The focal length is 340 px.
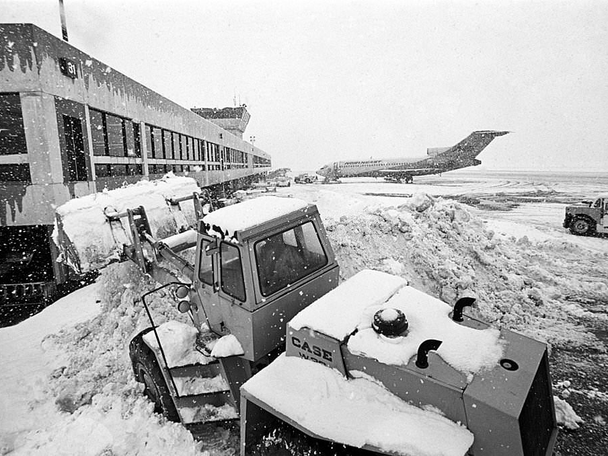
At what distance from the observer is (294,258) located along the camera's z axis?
11.1ft

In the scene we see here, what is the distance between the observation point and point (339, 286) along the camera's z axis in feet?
10.3

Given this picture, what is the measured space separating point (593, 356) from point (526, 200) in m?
20.8

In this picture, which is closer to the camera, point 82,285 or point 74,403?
point 74,403

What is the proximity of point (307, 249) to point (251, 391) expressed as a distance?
4.83 feet

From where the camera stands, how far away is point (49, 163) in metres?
6.05

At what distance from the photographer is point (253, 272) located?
2.99 metres

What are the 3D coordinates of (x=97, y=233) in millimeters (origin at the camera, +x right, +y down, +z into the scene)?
(-2971, 72, 4958)

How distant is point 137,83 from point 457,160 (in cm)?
3198

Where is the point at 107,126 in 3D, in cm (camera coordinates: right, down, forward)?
(-464, -242, 813)

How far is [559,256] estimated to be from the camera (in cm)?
986

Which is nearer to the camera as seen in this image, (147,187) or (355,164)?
(147,187)

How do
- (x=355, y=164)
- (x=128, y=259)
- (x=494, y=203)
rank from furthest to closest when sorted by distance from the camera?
(x=355, y=164), (x=494, y=203), (x=128, y=259)

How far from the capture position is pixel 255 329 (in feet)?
9.73

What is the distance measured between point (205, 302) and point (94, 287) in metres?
4.71

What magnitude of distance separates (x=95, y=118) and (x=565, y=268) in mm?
12159

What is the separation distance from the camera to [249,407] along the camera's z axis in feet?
8.38

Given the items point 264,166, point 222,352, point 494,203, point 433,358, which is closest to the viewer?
point 433,358

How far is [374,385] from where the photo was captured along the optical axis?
2.28 meters

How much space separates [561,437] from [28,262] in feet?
28.1

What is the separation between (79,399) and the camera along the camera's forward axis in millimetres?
4063

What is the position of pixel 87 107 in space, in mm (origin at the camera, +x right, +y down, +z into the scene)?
(-4482, -2487, 7114)

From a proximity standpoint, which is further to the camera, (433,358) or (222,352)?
(222,352)
